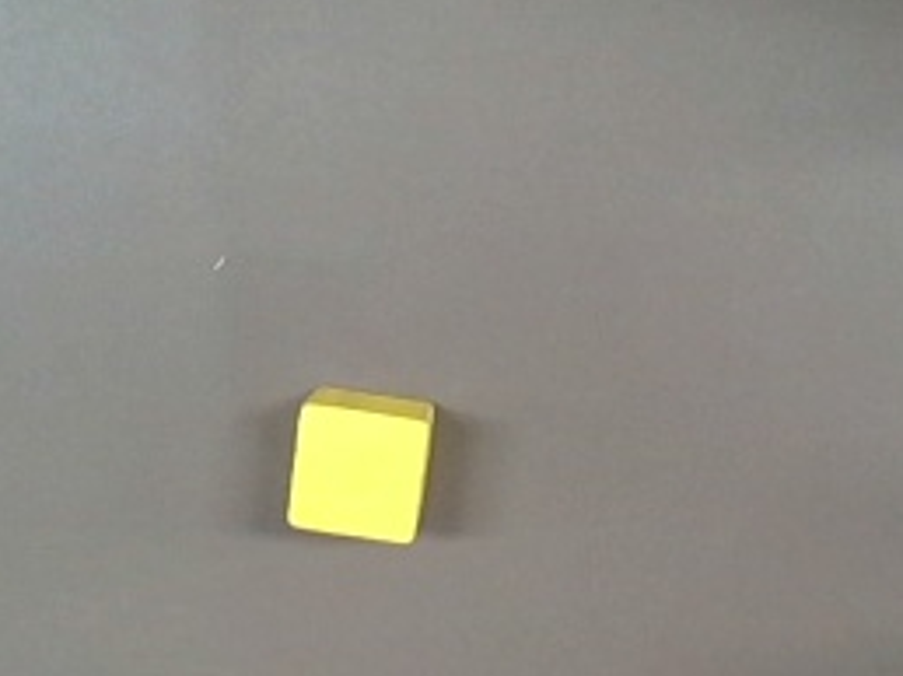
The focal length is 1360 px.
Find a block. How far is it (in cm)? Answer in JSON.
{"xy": [355, 464], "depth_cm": 52.4}
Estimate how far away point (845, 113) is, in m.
0.542
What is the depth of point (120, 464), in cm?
57.1
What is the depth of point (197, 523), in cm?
57.6
